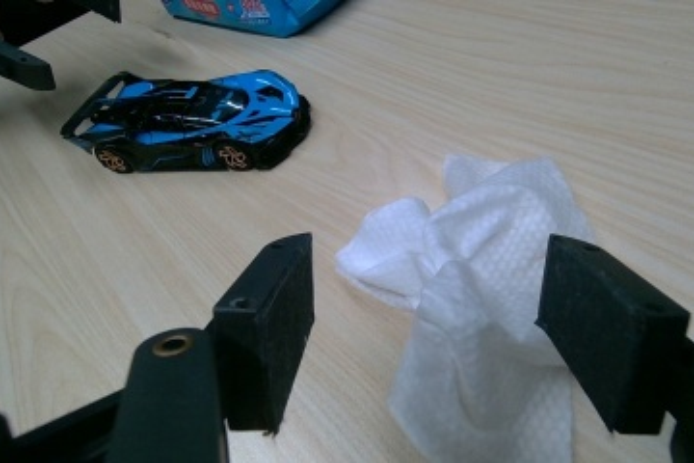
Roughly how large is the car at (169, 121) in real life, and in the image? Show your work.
Physical span ≈ 15.4 cm
Edge pixels: (66, 123), (309, 119)
Apparent span = √((309 − 66)² + (123 − 119)²) = 243 px
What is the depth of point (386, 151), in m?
0.229
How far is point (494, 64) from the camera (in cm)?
25.9
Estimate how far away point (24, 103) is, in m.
0.378
